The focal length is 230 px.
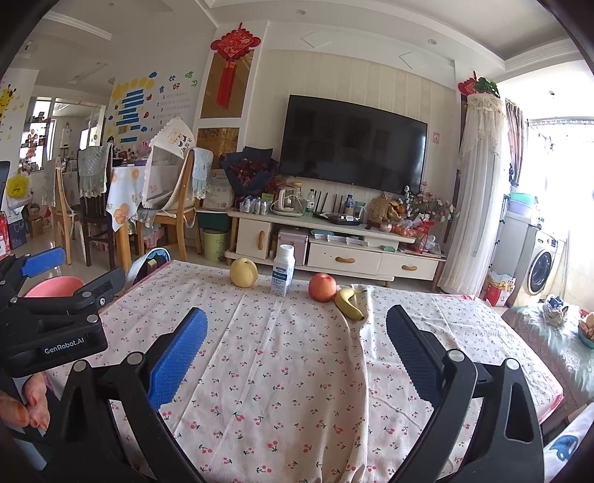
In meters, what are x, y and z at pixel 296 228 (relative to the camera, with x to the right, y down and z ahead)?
(-0.014, -0.132, 1.734)

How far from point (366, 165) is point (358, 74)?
0.870 metres

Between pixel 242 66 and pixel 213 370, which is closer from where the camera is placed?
pixel 213 370

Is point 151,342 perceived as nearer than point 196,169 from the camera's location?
Yes

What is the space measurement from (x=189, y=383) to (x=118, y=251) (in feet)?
5.053

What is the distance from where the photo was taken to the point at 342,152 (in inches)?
67.97

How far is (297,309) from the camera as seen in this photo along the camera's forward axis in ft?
1.835

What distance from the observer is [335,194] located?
1885mm

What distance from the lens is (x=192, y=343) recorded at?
0.296ft

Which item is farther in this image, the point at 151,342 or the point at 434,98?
the point at 434,98

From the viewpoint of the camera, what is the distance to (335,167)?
1.765 m

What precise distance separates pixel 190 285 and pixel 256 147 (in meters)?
1.538

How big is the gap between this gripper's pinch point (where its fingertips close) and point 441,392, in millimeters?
90

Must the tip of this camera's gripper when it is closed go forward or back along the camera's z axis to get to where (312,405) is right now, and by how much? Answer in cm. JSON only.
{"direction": "forward", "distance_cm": 16.1}

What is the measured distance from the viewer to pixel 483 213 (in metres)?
1.377

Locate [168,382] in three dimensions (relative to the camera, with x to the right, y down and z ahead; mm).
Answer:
(-49, 52, 65)

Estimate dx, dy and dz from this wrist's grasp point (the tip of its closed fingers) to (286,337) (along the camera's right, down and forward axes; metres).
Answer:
(-0.027, 0.154, 0.323)

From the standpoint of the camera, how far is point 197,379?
0.300 meters

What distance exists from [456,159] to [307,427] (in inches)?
91.24

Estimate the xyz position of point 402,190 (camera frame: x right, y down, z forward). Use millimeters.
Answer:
(892, -472, 1775)

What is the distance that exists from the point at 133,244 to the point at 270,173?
4.326 ft

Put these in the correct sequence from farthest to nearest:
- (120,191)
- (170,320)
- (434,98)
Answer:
(434,98) → (120,191) → (170,320)

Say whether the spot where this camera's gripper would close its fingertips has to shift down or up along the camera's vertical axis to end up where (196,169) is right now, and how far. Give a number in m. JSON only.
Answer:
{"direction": "up", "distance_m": 0.572}

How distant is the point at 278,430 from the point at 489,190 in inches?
78.85

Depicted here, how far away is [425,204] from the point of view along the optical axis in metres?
1.741

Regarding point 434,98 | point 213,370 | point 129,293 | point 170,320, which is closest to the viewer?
point 213,370

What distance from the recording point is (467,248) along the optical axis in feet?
4.812
